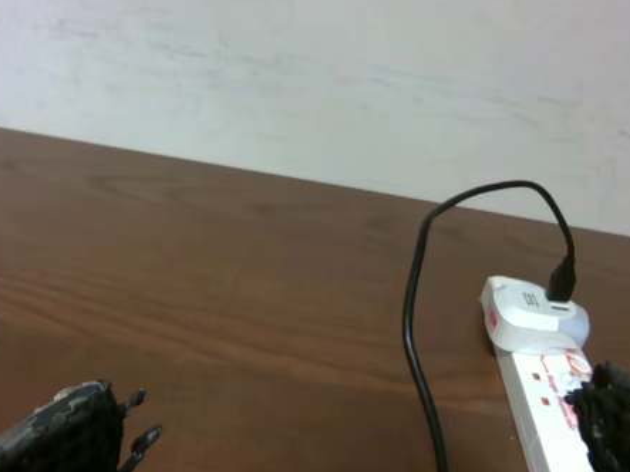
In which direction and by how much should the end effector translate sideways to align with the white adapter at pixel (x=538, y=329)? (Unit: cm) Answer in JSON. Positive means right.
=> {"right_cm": 14.1}
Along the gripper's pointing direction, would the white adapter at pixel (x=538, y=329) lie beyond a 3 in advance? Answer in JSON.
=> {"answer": true}
